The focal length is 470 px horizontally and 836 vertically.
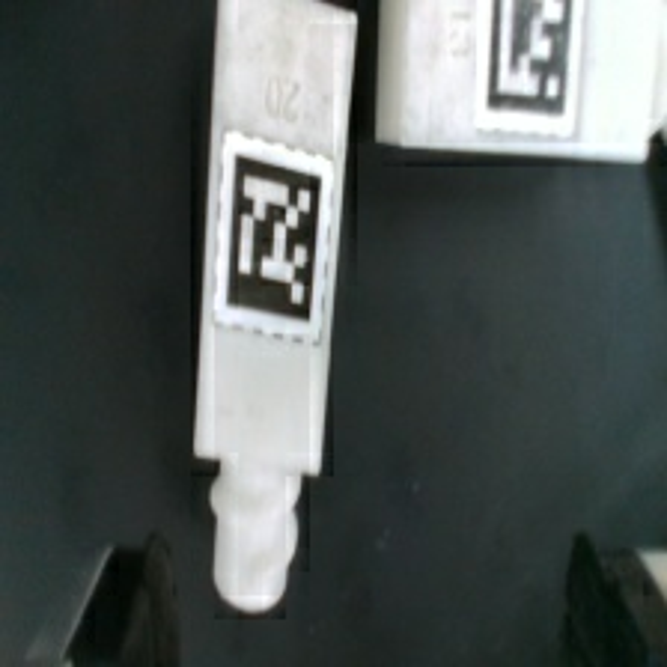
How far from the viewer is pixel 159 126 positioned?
0.129 m

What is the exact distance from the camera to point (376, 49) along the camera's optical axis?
134 millimetres

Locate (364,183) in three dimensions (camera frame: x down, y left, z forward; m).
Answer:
(-0.024, -0.008, 0.138)

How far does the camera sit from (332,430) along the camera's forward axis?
0.145 metres

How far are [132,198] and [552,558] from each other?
0.147 metres

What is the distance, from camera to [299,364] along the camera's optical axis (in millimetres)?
112

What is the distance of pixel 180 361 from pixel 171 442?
0.014 meters

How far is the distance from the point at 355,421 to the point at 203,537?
5.0 centimetres

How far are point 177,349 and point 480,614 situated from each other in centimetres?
11.0

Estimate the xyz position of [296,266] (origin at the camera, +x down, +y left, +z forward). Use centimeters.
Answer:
(-0.8, 1.0, 11.0)

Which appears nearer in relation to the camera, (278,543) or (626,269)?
(278,543)

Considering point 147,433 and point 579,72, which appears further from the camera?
point 147,433

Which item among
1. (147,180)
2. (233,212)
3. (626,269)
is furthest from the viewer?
(626,269)

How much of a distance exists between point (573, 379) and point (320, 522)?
0.281ft

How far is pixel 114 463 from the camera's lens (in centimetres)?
13.8

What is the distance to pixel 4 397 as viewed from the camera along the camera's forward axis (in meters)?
0.132

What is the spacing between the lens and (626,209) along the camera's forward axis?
148 mm

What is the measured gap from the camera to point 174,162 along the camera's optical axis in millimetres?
131

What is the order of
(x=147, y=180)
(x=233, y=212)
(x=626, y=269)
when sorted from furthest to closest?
(x=626, y=269)
(x=147, y=180)
(x=233, y=212)

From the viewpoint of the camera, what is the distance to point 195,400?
0.455 ft

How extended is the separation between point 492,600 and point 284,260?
0.101m

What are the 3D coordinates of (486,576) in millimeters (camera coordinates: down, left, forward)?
(47, -50, 157)

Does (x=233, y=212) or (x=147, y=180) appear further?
(x=147, y=180)
